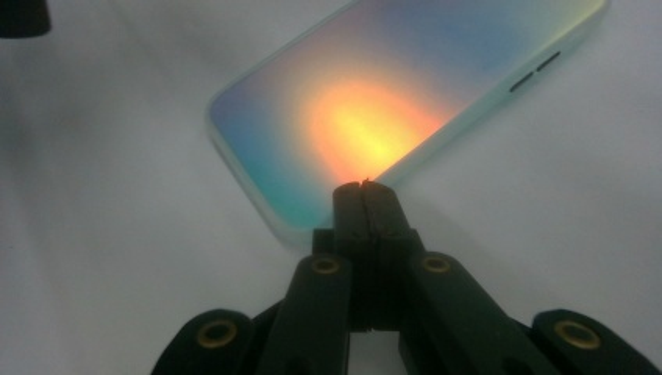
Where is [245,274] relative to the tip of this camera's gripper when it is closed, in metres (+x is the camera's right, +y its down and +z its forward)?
(-0.038, 0.023, 0.003)

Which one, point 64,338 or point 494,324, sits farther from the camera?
point 64,338

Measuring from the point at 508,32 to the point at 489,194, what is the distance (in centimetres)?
5.7

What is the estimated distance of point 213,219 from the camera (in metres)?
0.127

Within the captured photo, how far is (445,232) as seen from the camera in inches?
4.29

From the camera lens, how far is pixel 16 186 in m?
0.152

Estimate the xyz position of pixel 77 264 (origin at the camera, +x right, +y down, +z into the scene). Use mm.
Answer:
(-98, 30, 130)

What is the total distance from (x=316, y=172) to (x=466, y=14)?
85 millimetres

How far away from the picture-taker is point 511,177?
112mm

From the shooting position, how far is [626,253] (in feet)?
0.316

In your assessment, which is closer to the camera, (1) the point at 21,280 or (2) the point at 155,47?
(1) the point at 21,280

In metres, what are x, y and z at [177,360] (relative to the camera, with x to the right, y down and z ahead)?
(-0.024, 0.026, 0.052)

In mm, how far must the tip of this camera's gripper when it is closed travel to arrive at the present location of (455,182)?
35

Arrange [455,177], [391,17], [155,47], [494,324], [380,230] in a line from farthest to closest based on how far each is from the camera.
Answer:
[155,47], [391,17], [455,177], [380,230], [494,324]

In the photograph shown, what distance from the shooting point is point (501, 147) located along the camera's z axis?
117 millimetres

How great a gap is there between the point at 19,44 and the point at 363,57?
0.208 m

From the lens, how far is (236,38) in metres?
0.165

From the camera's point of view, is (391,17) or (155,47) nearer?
(391,17)

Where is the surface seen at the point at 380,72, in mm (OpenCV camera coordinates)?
(18, -42, 124)

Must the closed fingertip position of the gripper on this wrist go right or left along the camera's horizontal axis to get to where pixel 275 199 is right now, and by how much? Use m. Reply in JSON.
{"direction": "left", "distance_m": 0.026}

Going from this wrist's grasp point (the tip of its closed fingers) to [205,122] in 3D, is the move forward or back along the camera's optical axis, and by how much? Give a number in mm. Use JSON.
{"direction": "forward", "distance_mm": 32}

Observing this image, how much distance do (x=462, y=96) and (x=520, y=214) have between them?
0.042 metres

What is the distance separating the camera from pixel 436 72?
11.6cm

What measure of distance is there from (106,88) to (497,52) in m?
0.176

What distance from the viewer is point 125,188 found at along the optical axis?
0.460 feet

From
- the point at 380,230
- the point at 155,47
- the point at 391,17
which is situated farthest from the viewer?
the point at 155,47

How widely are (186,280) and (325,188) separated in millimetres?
61
